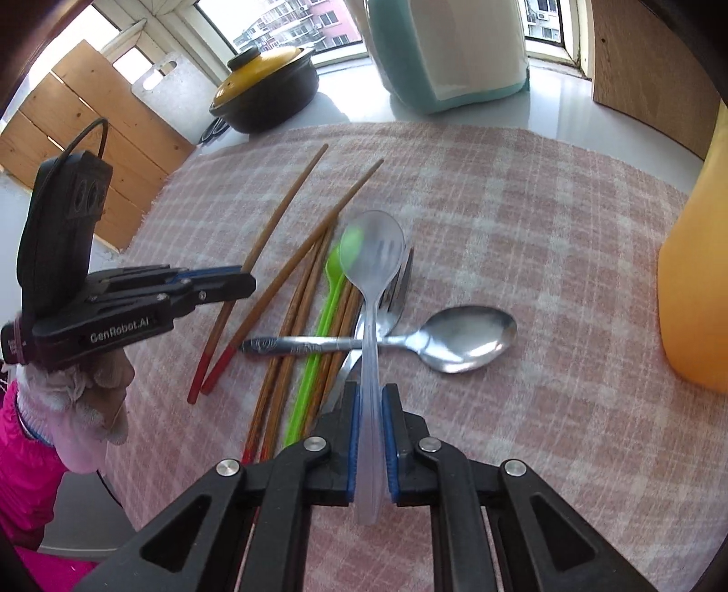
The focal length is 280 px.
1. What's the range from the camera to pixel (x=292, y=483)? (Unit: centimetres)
Estimated at 6.1 centimetres.
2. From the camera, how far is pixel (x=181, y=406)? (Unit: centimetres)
It's roughly 19.4 centimetres from the lens.
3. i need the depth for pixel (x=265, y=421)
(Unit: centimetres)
The camera is 16.0 centimetres from pixel (x=265, y=421).
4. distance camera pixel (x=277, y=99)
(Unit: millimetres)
Approximately 267 millimetres.
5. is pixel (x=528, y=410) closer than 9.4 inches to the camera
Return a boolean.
True
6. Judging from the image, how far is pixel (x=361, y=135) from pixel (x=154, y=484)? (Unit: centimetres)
Roughly 39.8 centimetres.
